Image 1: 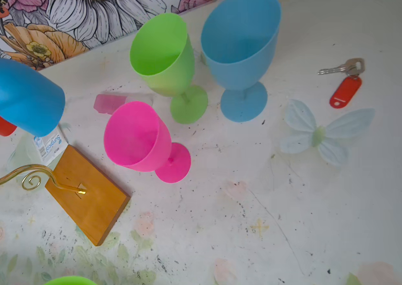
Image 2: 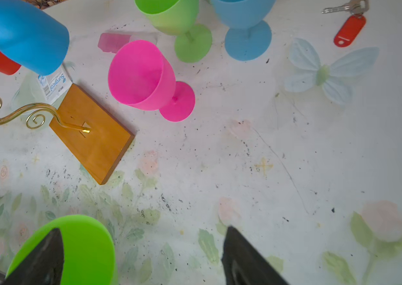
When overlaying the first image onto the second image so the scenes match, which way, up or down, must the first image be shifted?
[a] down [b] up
[b]
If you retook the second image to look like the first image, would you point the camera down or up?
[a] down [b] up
[b]
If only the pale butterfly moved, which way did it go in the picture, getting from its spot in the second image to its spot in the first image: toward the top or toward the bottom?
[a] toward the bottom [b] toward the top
[a]
